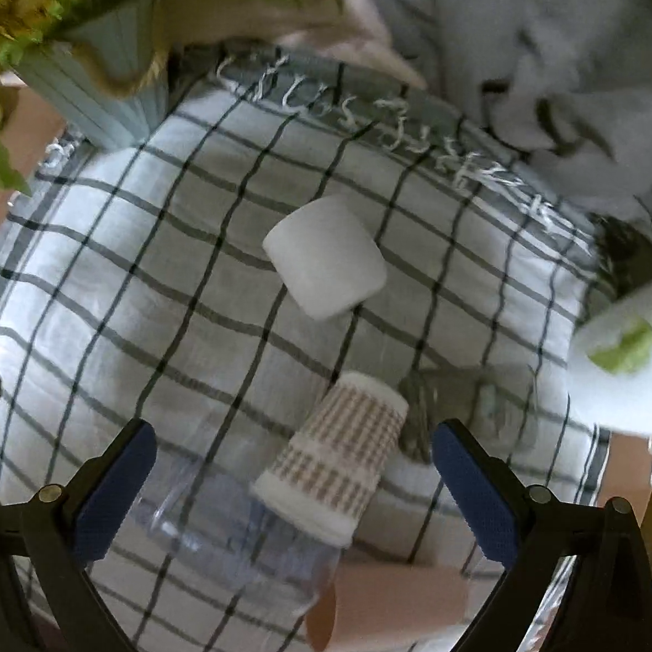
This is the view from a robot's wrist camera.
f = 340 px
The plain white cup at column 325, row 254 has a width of 6.4 cm.
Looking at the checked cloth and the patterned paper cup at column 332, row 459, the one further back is the checked cloth.
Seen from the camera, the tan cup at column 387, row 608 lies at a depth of 14.9 cm.
